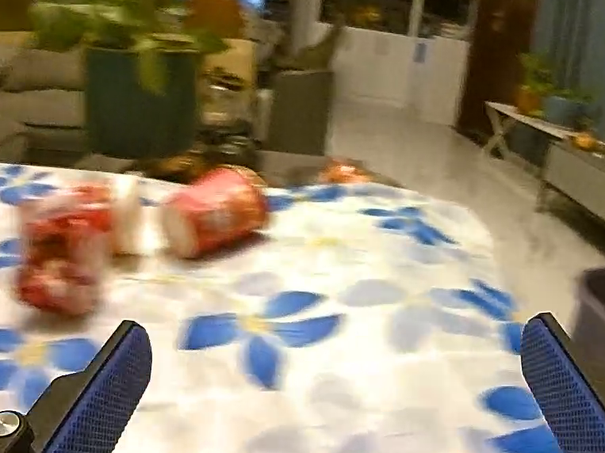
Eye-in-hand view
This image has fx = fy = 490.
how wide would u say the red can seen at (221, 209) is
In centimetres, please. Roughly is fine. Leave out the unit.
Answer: 6
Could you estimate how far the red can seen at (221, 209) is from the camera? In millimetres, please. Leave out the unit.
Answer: 396
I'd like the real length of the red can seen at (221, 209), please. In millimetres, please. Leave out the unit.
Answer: 97
